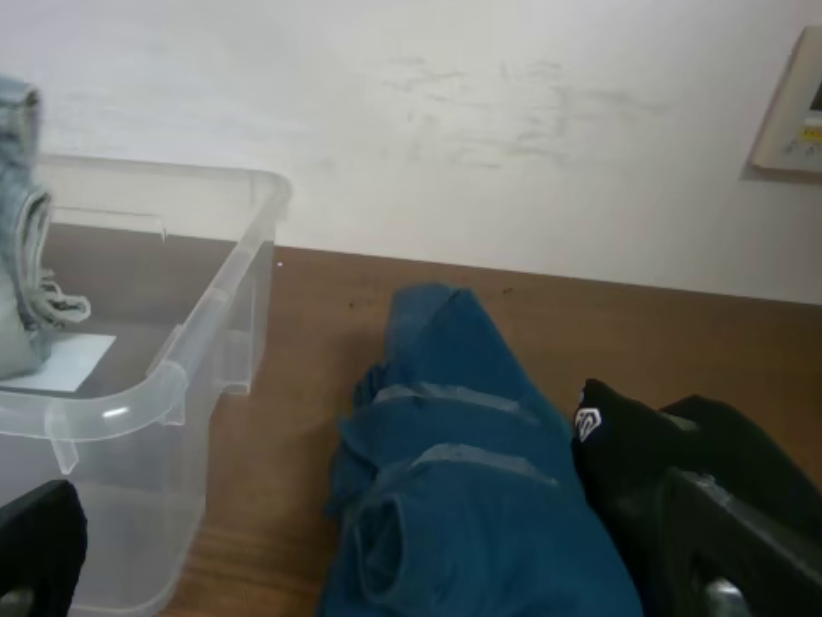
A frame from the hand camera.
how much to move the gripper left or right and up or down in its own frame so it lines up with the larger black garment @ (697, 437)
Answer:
19.2 cm right / 12.2 cm down
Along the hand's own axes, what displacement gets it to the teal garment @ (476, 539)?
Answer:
4.6 cm right / 8.8 cm down / 7.6 cm forward
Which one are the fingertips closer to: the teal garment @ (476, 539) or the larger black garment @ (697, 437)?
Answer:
teal garment
